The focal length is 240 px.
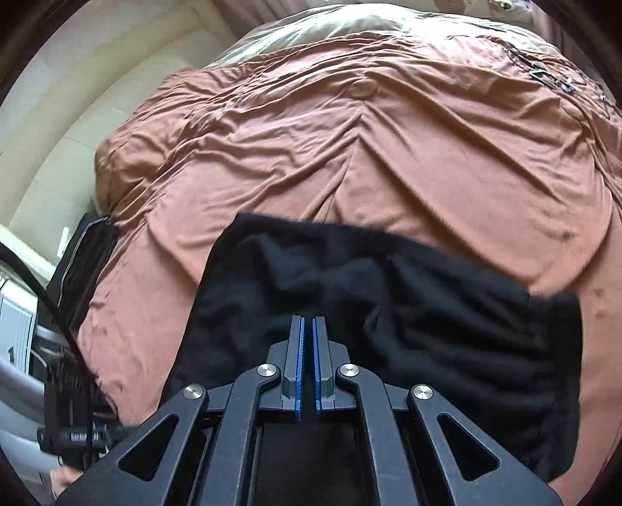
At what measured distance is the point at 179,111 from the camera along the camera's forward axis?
0.526m

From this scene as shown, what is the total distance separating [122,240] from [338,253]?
0.486 metres

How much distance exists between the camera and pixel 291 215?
9.04 inches

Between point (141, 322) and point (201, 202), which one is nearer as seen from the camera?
point (141, 322)

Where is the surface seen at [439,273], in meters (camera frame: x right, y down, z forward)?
(0.090, 0.006, 0.148)

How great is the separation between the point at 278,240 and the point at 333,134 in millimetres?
169

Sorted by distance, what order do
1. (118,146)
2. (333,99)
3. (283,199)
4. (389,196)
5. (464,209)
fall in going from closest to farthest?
(464,209) < (389,196) < (283,199) < (333,99) < (118,146)

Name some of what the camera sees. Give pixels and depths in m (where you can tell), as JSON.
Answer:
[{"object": "padded cream headboard", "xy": [89, 116]}, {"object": "rumpled brown blanket", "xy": [388, 163], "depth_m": 0.213}]

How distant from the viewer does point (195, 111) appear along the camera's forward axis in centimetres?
50.2

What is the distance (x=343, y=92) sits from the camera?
306 millimetres

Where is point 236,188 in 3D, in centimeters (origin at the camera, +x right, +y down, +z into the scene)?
(-9.5, -10.1, 30.0)

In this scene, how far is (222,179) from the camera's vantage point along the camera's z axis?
33.1 cm

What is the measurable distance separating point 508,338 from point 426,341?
5.9 cm

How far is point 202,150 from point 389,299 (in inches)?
18.05

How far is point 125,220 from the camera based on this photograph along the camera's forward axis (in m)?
0.438

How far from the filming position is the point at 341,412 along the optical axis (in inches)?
2.57

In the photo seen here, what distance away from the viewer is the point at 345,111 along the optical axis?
0.940 feet

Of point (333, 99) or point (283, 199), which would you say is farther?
point (333, 99)
